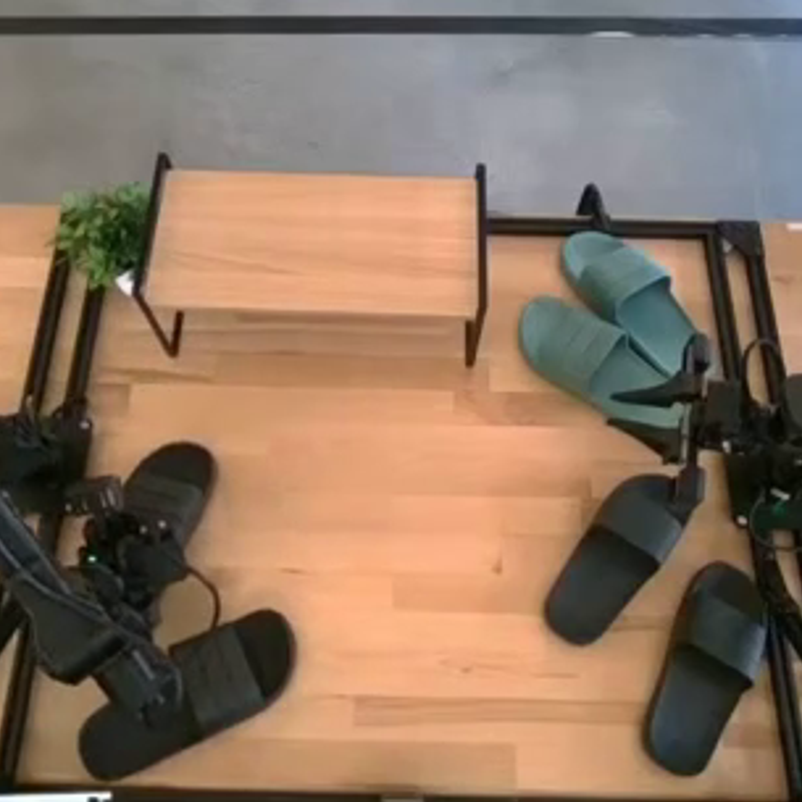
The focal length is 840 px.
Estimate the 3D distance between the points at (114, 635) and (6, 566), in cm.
11.0
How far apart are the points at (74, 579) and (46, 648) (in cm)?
6.0
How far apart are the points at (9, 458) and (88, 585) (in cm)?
22.7
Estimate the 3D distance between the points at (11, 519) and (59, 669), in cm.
14.1
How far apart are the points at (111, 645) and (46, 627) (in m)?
0.058
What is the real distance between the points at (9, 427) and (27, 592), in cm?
25.8
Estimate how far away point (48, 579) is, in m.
0.695
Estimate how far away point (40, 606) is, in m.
0.697
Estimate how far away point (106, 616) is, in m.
0.718
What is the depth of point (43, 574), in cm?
69.2
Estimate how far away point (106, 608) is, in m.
0.734
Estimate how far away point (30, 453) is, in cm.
90.1
